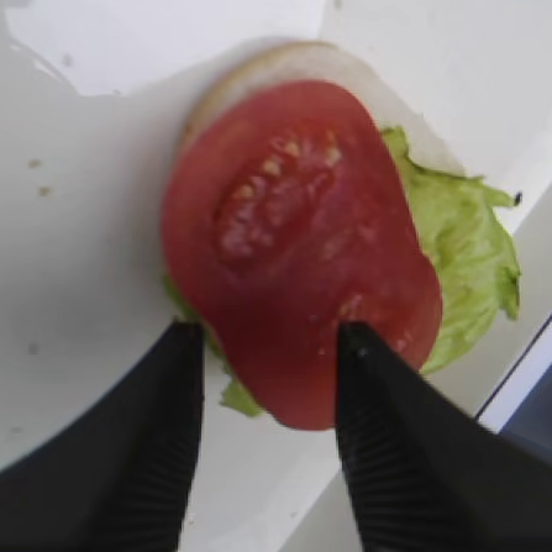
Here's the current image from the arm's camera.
Looking down the gripper's axis, the fingertips are behind the tomato slice by 0.015 m.
Centering the tool tip on the tomato slice calls for a sideways translation of 0.004 m to the right.
